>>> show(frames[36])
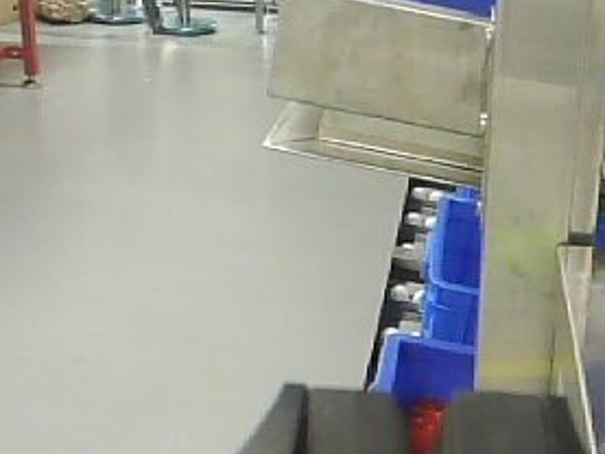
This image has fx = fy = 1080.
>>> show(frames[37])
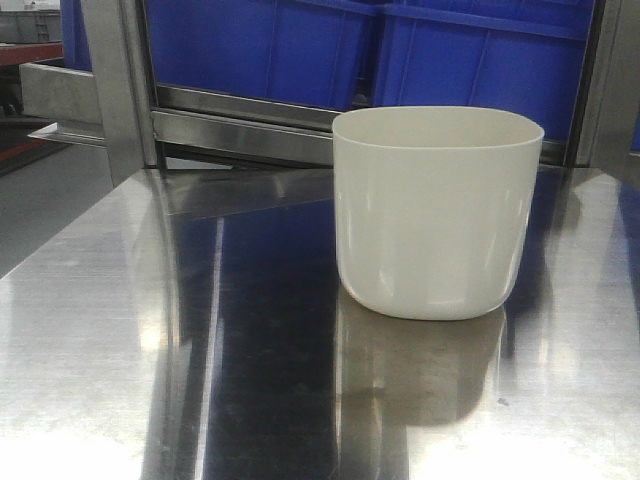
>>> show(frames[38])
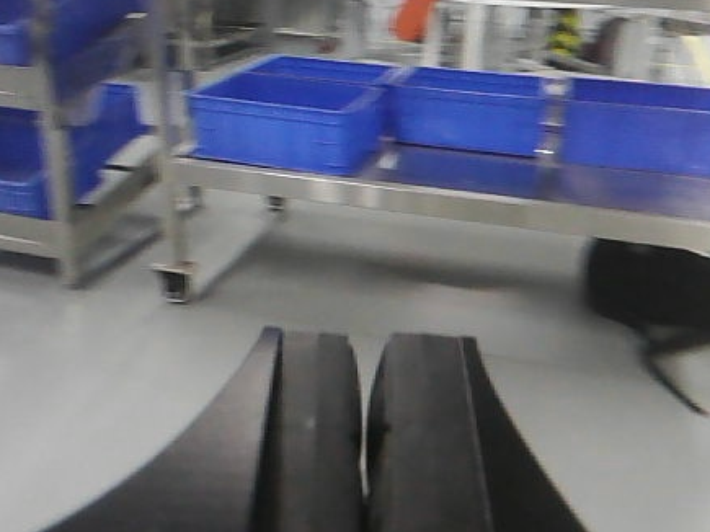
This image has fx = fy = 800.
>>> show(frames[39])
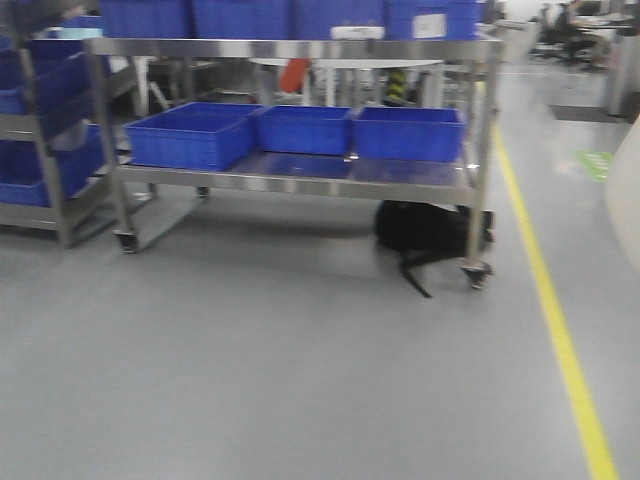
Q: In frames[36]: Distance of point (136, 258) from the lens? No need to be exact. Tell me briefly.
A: Around 2.3 meters.
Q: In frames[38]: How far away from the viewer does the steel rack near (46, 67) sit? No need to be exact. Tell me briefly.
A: It's 1.9 meters away.
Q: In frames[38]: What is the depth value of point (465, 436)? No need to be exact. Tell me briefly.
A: Around 0.1 meters.
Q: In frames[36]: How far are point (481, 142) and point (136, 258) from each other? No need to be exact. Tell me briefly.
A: The distance is about 1.8 meters.
